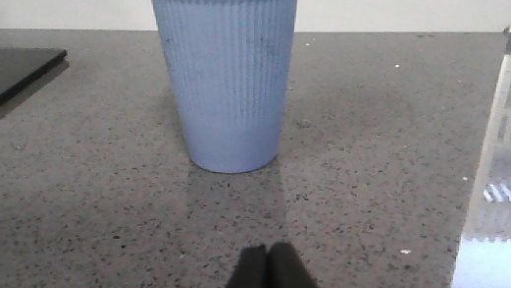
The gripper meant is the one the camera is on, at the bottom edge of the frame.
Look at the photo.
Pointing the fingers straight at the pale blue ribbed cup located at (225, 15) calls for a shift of 1 in to the left and 2 in up.
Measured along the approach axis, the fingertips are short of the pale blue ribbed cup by 5 in.
